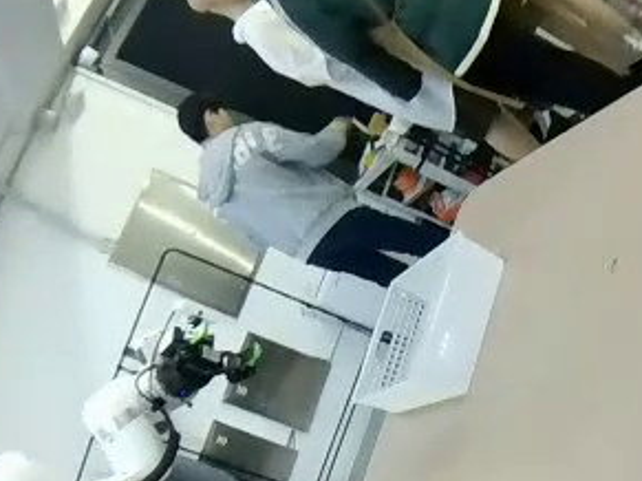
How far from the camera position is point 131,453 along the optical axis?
122.3 centimetres

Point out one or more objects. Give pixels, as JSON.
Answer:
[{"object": "basket", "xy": [429, 325]}]

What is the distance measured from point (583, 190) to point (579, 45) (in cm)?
189.4

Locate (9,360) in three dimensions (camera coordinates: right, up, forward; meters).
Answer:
(-1.701, -0.601, 4.086)

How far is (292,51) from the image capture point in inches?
97.08

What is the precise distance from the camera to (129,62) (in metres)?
4.364

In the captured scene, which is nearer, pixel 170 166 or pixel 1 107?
pixel 1 107

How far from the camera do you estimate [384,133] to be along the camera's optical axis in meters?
3.431

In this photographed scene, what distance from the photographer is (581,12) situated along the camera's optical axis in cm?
250.2

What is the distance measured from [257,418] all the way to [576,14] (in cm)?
272.2

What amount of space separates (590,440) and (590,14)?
2186 mm

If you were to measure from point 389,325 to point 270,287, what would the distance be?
316.6 centimetres

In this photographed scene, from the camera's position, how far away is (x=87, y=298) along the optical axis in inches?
166.74

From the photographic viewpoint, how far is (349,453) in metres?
4.253

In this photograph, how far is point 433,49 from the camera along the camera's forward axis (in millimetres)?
2211

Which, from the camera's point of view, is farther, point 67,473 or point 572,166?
point 67,473

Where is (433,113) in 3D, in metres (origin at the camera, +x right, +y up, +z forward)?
(0.371, 0.432, 2.665)

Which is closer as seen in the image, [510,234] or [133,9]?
[510,234]
